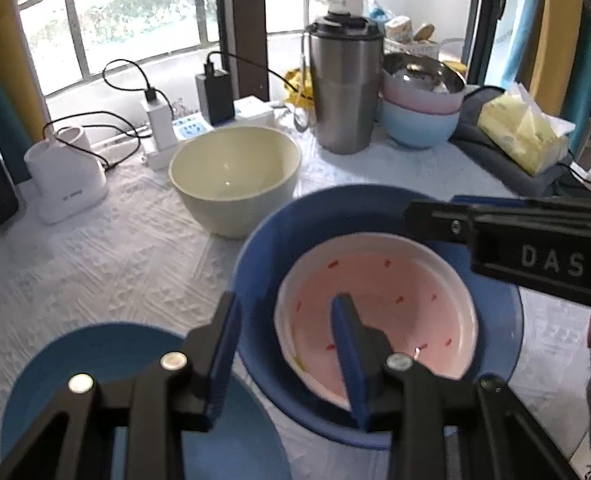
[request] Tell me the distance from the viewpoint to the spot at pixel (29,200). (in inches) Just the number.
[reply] 12.5
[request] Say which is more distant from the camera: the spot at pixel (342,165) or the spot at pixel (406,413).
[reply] spot at pixel (342,165)
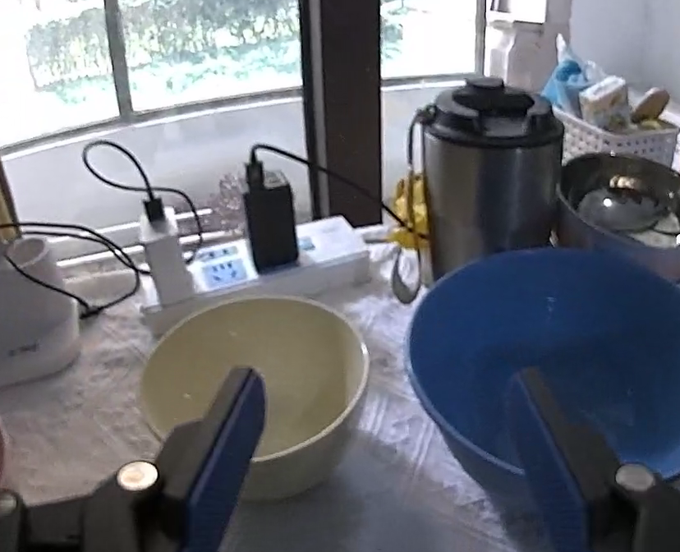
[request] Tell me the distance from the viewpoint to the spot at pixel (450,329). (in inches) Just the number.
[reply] 10.3
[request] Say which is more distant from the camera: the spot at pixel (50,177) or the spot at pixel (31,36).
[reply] spot at pixel (50,177)
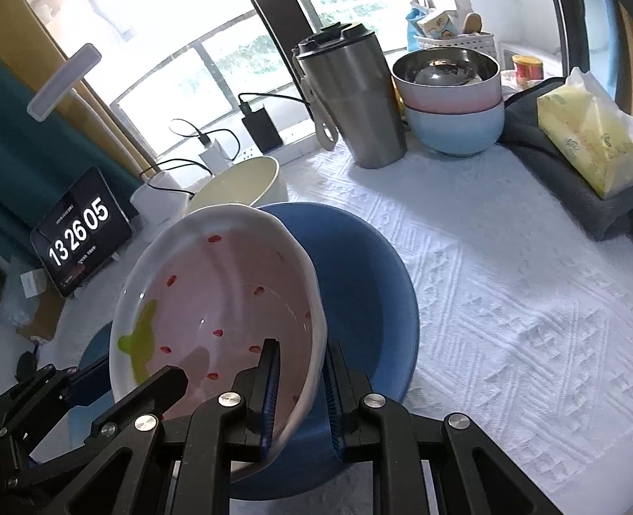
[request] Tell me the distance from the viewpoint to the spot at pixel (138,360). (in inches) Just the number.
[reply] 4.8
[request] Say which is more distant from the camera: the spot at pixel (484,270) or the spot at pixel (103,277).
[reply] spot at pixel (103,277)
